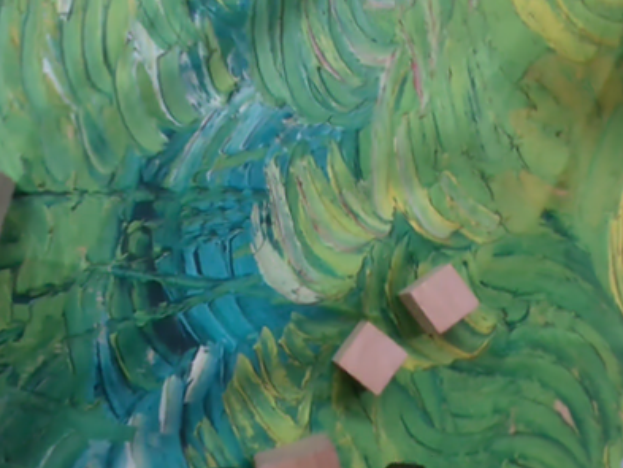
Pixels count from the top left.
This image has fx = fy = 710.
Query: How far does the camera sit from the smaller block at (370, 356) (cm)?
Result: Roughly 27.1 cm from the viewpoint.
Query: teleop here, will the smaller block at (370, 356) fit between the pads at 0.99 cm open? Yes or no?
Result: No.
